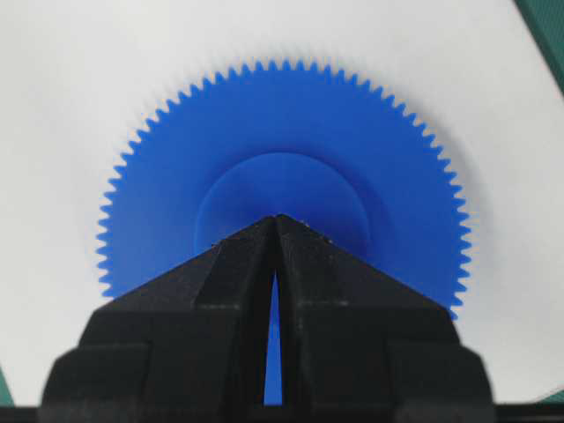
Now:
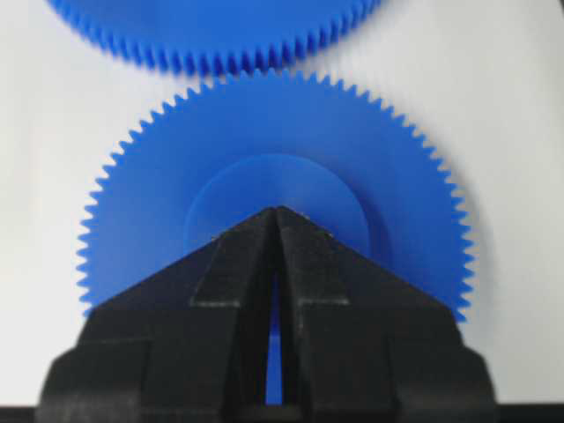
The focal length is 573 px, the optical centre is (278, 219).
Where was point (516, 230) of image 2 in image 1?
out of view
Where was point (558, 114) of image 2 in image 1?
out of view
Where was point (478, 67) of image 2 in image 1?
out of view
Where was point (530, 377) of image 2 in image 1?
out of view
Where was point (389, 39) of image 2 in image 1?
out of view
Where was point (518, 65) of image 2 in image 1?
out of view
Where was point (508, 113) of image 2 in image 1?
out of view
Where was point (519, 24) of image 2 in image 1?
out of view
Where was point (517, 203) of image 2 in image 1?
out of view
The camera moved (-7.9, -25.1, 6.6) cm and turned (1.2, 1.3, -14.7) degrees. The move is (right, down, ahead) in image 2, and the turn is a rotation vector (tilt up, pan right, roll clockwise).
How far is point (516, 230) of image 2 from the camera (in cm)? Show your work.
In image 1: out of view, so can't triangulate
Estimated depth: about 18.4 cm
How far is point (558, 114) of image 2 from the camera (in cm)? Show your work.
In image 1: out of view, so can't triangulate
Estimated depth: about 18.8 cm
